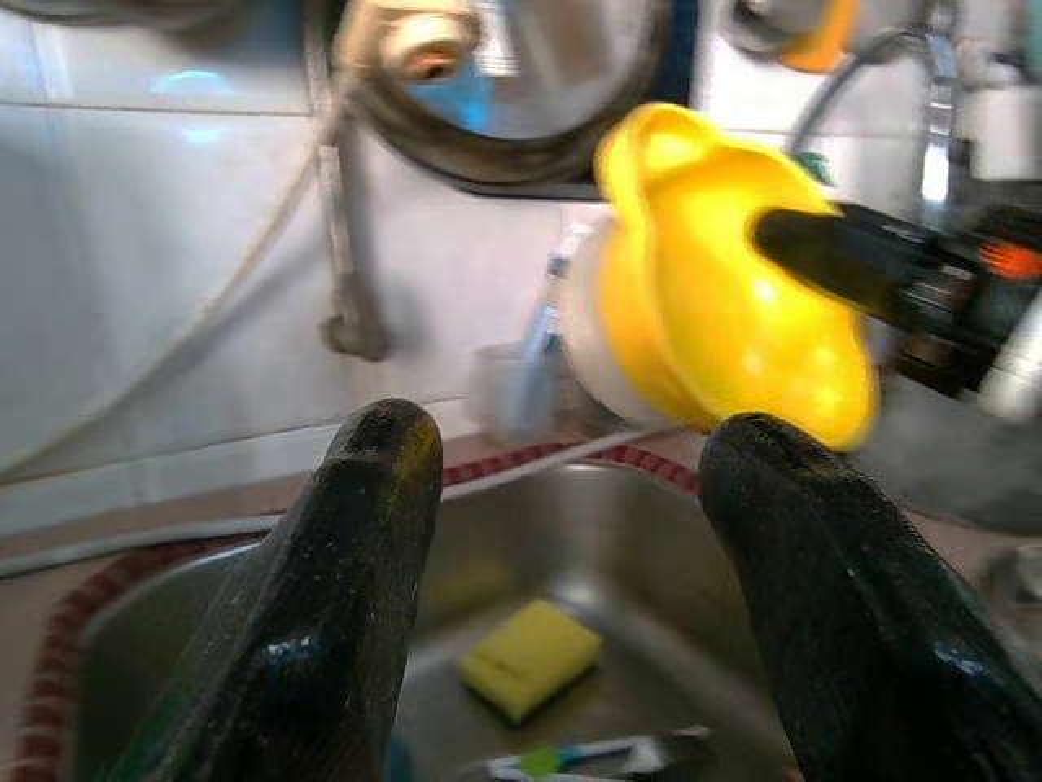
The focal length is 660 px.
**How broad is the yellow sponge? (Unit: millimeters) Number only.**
97

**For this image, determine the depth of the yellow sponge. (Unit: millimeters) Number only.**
497

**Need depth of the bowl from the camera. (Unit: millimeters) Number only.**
258

